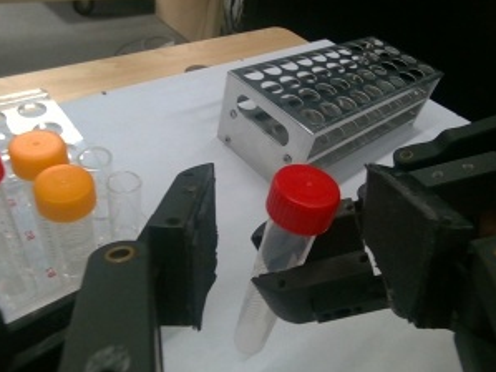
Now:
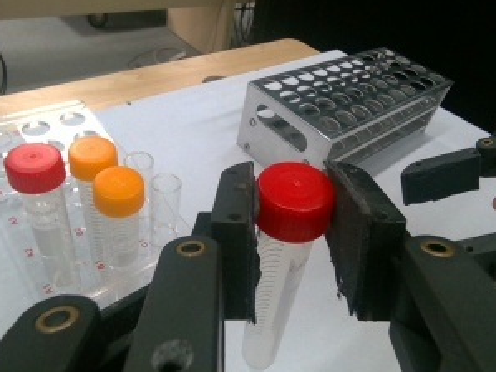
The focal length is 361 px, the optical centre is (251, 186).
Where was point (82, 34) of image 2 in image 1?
[67, 21]
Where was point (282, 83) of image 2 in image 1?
[264, 73]
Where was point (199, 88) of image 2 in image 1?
[180, 78]
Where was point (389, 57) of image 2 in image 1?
[377, 47]
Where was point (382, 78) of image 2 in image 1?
[370, 69]
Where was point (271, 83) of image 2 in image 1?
[252, 73]
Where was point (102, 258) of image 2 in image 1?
[52, 265]
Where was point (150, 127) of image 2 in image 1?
[125, 118]
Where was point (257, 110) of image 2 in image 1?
[238, 101]
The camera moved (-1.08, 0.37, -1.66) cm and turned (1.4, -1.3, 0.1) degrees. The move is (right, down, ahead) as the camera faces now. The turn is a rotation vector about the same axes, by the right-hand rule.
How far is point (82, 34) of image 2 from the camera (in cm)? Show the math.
Match in image 1: (67, 21)
Lens distortion: small
Without the rotation = (67, 21) rotated by (-1.4, 1.3, -0.1) degrees = (79, 34)
Parallax in x = 79 - 82 = -3 px, too small to triangulate
Depth by eye ~ 201.2 cm
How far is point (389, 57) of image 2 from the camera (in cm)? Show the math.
Match in image 1: (377, 47)
Lens distortion: small
Without the rotation = (377, 47) rotated by (-1.4, 1.3, -0.1) degrees = (385, 56)
Parallax in x = 385 - 389 = -4 px, too small to triangulate
Depth by eye ~ 44.6 cm
